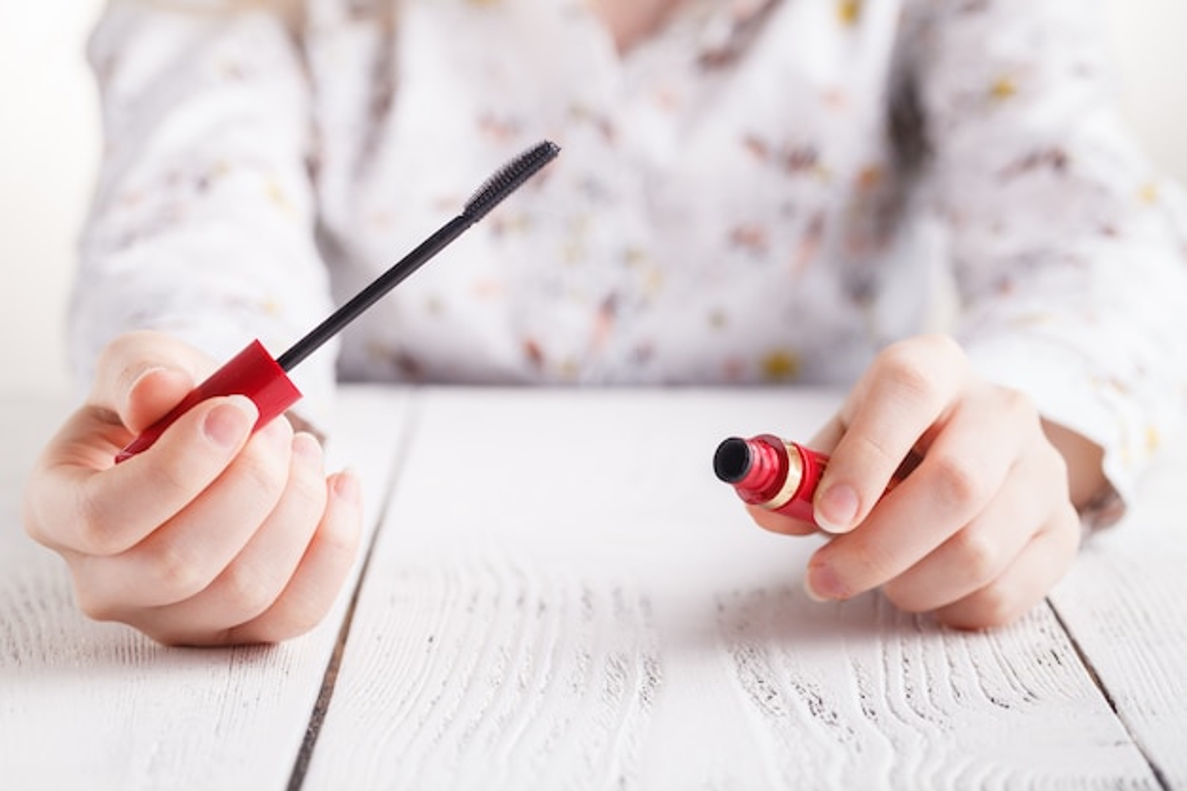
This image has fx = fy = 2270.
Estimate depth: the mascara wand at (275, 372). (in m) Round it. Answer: 0.53 m.
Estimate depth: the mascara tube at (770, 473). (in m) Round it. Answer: 0.54 m.
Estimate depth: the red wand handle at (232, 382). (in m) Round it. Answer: 0.53 m.
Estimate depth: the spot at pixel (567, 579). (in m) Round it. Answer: 0.61 m.
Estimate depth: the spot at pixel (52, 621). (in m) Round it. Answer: 0.58 m.
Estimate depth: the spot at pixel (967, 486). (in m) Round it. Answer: 0.56 m.
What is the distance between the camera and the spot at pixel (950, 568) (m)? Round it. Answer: 0.57 m.
